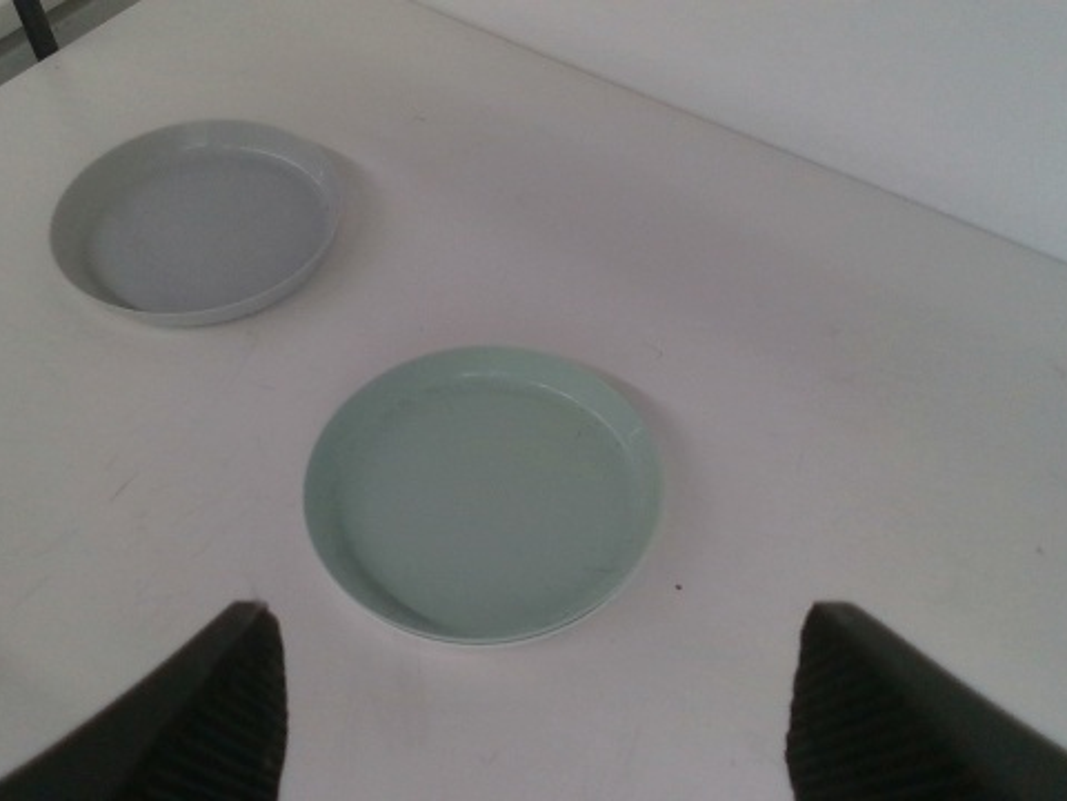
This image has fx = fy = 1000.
[request] The mint green bowl — how wide is it in reality?
a. 11.7 inches
b. 7.1 inches
[reply] b. 7.1 inches
